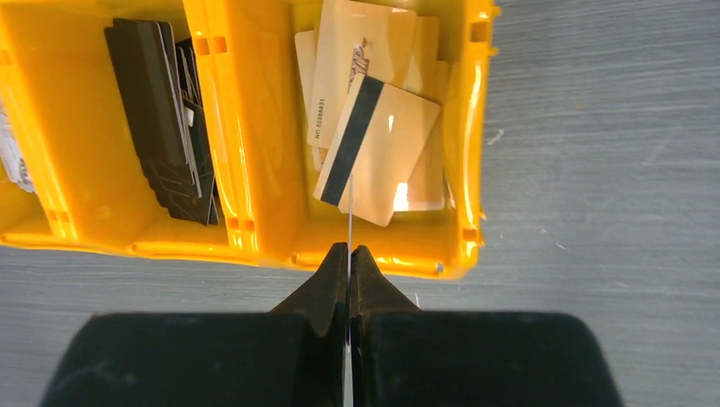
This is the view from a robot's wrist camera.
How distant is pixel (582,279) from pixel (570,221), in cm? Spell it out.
Five centimetres.
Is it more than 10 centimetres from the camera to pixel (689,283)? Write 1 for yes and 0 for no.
1
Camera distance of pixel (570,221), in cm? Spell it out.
Twenty-four centimetres.
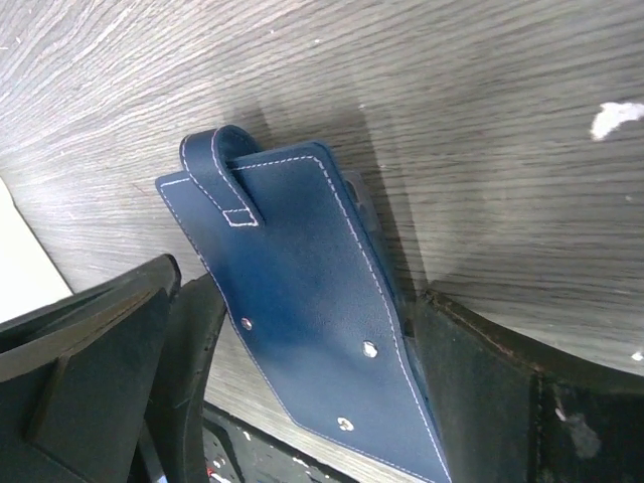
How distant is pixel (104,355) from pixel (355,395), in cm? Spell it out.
Eleven centimetres.
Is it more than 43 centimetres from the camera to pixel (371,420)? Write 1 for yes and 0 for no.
0
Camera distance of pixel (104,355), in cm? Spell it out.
Ten centimetres.
